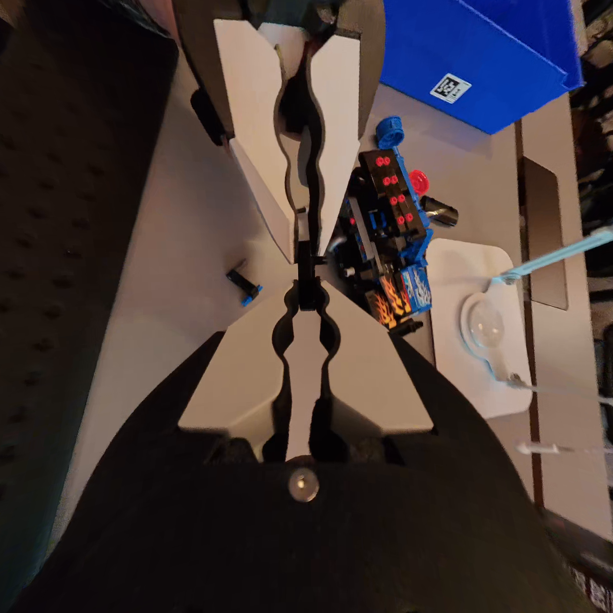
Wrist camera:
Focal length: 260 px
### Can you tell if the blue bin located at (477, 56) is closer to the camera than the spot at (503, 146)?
yep

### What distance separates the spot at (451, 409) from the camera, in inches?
2.7in

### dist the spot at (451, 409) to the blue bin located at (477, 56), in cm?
42.2cm

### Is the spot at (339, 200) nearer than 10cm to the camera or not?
nope

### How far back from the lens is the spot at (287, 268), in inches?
10.1in

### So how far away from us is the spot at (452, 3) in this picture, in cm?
24.8cm

